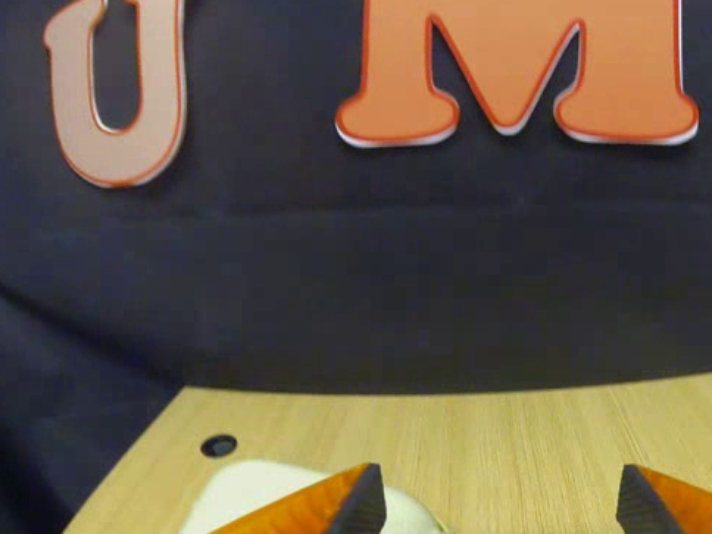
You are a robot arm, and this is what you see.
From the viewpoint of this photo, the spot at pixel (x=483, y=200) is 47 cm away.
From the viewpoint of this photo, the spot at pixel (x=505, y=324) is 53 cm away.
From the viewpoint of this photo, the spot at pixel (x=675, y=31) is 32 cm away.
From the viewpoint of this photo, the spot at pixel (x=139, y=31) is 45 cm away.
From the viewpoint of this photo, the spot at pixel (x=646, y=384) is 54 cm away.
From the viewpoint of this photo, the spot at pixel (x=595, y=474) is 43 cm away.
